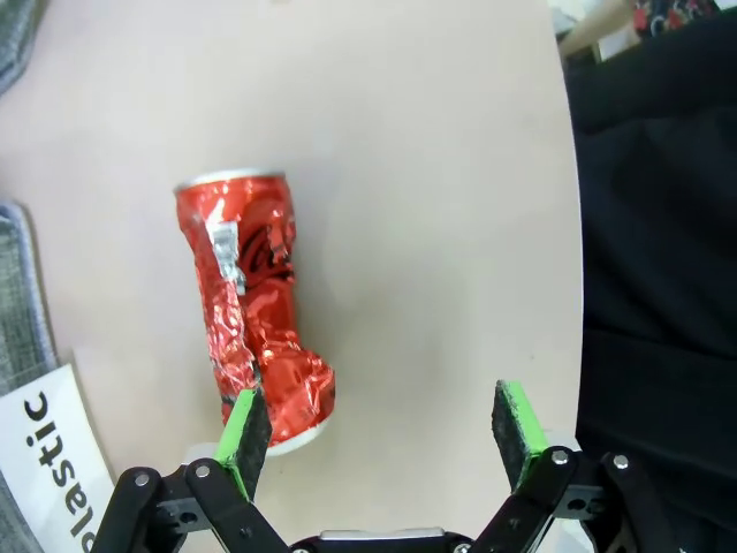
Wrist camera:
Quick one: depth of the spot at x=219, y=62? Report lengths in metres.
Approximately 0.192 m.

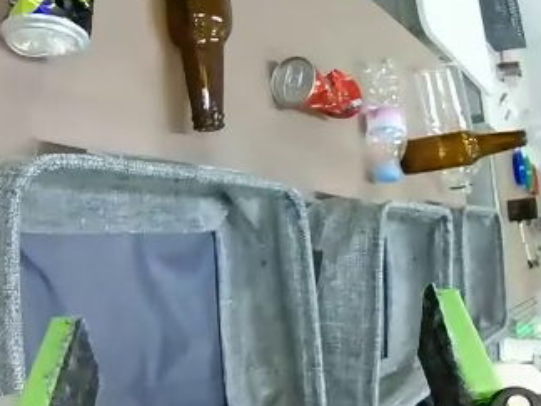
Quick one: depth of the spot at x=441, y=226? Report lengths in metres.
Approximately 0.768 m.

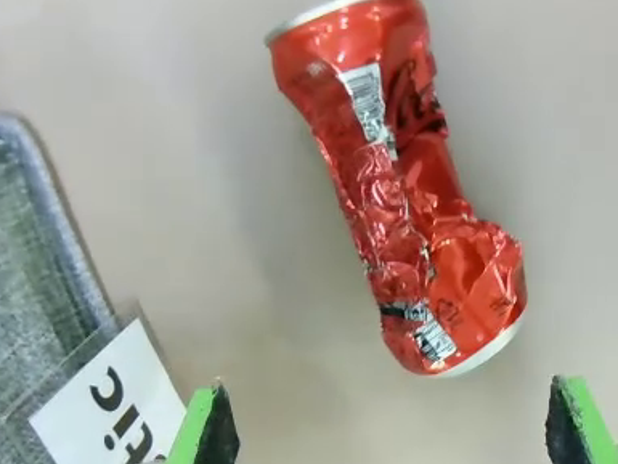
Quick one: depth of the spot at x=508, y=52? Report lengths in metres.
Approximately 0.208 m.

